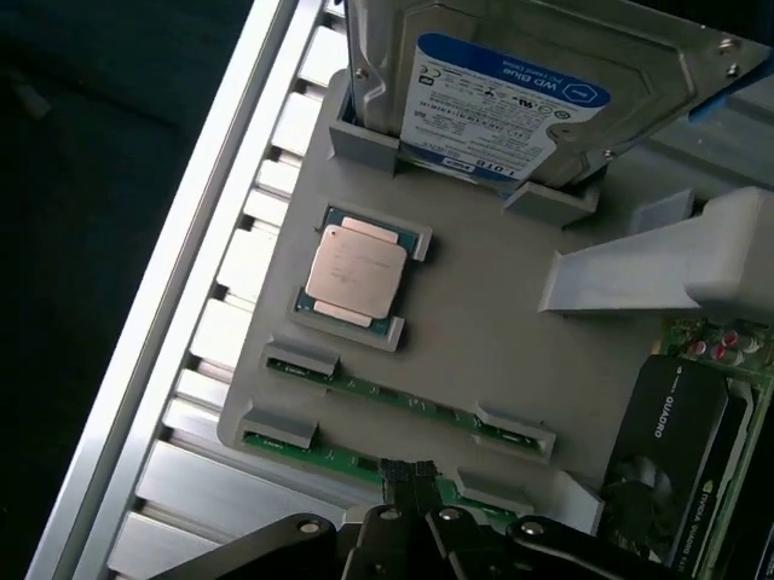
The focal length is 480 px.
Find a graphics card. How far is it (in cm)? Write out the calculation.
Location: (686, 419)
Endpoints: (615, 441), (727, 480)
Apparent size = √((727 - 615)² + (480 - 441)²) = 119 px
Real size ≈ 5.0 cm
Depth = focal length × real size / apparent size = 480 × 5.0 / 119 = 20.2 cm
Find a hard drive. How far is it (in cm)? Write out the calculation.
Location: (501, 93)
Endpoints: (352, 96), (711, 96)
Apparent size = 711 - 352 = 359 px
Real size ≈ 12.0 cm
Depth = focal length × real size / apparent size = 480 × 12.0 / 359 = 16.0 cm
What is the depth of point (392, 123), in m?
0.201
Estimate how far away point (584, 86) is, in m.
0.135
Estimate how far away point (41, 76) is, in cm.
109.2
